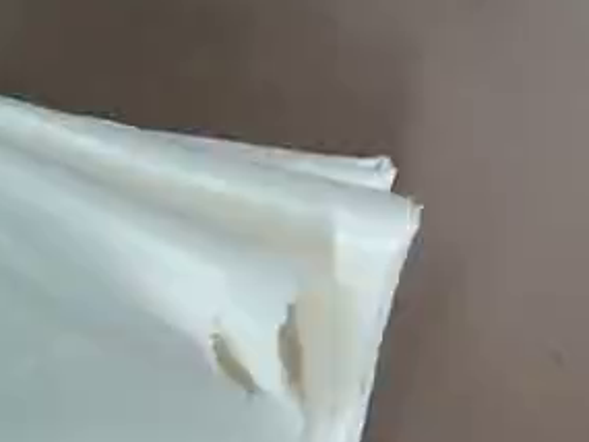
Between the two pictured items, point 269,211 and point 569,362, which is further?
point 569,362

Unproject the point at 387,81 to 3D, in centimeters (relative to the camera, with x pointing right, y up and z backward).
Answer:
(3.7, 5.6, -32.7)

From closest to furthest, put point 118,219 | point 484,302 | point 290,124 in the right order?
point 118,219 → point 290,124 → point 484,302

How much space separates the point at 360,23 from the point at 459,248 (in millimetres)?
107

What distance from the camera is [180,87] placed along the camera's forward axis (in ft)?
1.020

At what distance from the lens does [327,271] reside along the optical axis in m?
0.307

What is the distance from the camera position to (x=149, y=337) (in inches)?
11.74

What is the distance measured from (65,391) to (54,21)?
0.140 m

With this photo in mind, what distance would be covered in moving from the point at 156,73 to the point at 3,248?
0.287 feet

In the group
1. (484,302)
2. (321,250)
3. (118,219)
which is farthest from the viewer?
(484,302)

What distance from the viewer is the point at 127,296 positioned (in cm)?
28.8

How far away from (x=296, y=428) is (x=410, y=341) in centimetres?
6.7

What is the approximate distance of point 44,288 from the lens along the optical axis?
28.9 cm

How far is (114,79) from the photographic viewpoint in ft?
0.999

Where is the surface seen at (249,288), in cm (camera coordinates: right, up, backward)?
(-1.7, -2.4, -28.6)

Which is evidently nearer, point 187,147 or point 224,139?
point 187,147

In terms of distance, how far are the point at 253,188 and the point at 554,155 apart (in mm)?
142

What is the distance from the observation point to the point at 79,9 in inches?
11.58

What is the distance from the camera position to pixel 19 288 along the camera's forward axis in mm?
289

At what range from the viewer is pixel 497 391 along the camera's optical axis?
1.251 ft

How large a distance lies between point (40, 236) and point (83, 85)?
62mm

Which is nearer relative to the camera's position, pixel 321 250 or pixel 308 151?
pixel 321 250

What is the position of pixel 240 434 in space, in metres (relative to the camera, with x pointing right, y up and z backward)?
(-0.022, -0.088, -0.327)
